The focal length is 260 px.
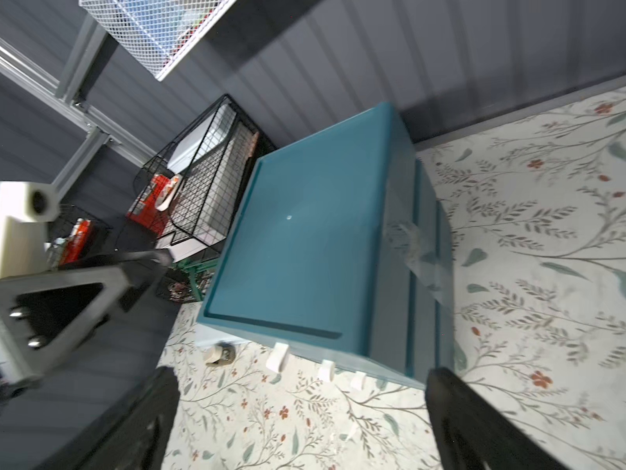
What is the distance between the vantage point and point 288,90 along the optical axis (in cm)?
49.0

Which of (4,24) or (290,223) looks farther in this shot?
(4,24)

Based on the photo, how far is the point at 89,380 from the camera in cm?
59.4

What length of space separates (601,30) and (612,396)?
1.212 ft

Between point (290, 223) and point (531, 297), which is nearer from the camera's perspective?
point (290, 223)

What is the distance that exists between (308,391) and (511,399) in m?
0.26

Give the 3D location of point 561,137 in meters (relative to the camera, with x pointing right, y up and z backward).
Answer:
(0.331, 0.121, -0.358)

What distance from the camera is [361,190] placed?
8.48 inches

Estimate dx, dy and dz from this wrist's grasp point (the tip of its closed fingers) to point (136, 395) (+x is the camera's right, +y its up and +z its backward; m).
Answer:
(-0.048, 0.007, 0.023)

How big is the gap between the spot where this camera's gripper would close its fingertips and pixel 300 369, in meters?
0.37

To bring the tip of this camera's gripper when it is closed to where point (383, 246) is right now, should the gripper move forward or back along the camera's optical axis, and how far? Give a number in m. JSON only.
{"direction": "forward", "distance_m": 0.093}

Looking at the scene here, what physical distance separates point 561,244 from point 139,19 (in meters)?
0.55

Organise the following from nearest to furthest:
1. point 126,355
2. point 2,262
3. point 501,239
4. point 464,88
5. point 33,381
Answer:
point 33,381 → point 2,262 → point 501,239 → point 464,88 → point 126,355

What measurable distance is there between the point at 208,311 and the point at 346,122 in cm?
22.8

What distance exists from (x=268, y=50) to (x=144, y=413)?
0.50m

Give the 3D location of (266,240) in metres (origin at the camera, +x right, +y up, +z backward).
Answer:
(-0.047, -0.005, -0.260)

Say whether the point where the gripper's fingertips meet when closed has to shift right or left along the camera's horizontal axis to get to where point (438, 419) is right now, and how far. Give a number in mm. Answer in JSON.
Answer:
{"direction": "right", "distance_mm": 47}

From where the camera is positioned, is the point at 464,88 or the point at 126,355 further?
the point at 126,355

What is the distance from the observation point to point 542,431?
0.25m

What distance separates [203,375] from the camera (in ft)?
1.85

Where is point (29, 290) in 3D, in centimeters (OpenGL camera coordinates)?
(-18.4, -3.3, -16.6)

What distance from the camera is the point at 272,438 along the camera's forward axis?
40.6cm

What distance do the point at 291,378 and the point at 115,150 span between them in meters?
0.72

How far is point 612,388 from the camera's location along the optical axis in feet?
0.79

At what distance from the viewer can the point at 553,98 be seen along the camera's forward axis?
383 millimetres

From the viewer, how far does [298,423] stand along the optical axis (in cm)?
39.2

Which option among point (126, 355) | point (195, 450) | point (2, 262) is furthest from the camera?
point (126, 355)
